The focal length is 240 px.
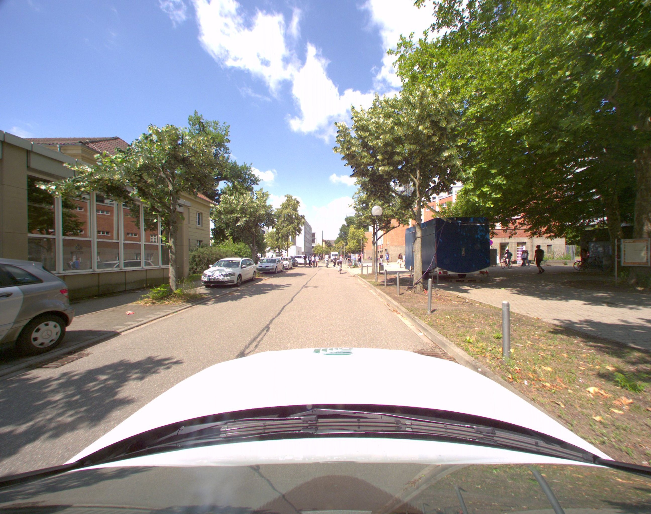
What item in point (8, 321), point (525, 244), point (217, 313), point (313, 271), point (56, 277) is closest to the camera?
point (8, 321)

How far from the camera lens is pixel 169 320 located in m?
6.14

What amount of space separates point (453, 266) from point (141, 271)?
47.7 feet

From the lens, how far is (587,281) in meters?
9.58

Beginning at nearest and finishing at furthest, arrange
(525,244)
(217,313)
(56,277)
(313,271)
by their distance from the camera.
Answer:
(56,277), (217,313), (313,271), (525,244)

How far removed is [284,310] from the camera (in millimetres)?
6936

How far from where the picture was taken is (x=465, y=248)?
1118 centimetres

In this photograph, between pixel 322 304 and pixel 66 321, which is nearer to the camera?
pixel 66 321

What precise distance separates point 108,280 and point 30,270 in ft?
22.8

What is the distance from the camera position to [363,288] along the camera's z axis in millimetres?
11343

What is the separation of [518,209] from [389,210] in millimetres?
8755

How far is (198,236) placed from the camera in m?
26.7

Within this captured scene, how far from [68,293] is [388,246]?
1804 inches

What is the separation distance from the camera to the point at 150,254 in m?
14.0

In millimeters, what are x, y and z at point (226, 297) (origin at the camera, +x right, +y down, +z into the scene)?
(-4026, 1609, 9494)

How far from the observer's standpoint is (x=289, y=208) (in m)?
31.6

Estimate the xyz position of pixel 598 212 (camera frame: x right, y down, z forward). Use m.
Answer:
(17.28, -2.70, 15.66)

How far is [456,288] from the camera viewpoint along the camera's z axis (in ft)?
30.5

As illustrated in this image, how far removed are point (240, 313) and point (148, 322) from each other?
2.14 m

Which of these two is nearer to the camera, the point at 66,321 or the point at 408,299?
the point at 66,321

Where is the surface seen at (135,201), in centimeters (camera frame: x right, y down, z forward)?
(-569, -156, 712)

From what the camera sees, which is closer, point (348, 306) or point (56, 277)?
point (56, 277)

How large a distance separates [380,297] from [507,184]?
5326mm
